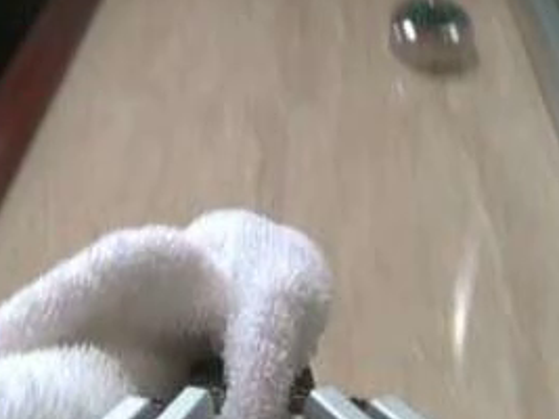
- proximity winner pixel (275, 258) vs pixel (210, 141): pixel (275, 258)
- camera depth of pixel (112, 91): 70 centimeters
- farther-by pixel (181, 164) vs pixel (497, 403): 16 centimeters
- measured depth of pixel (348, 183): 61 centimeters
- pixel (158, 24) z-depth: 79 centimeters
